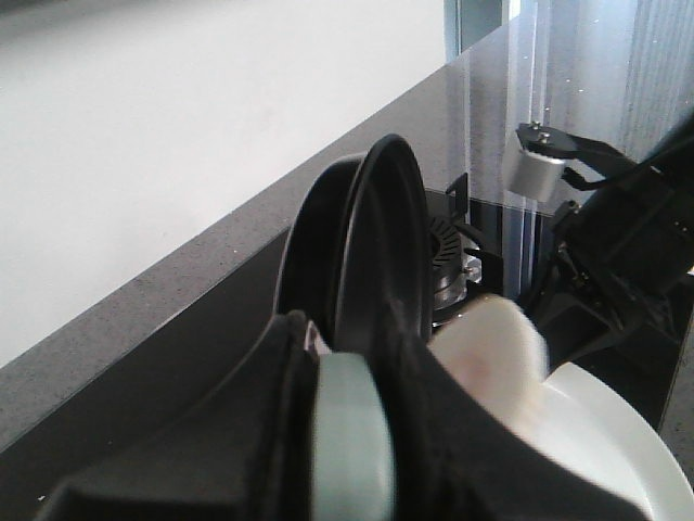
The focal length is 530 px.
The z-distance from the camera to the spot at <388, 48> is 89 centimetres.
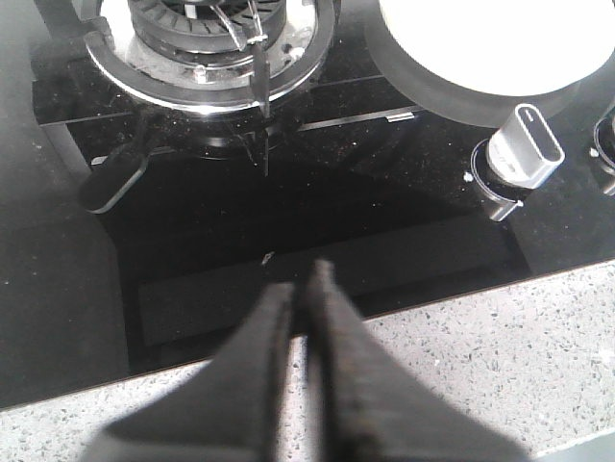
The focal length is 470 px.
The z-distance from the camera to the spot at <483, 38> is 35 centimetres.
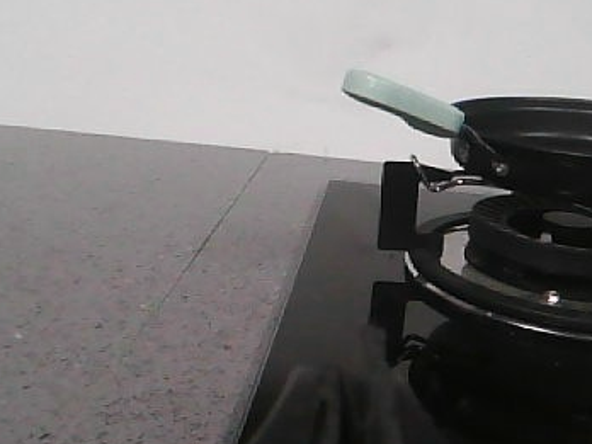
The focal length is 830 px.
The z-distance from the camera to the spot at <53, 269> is 45 centimetres.
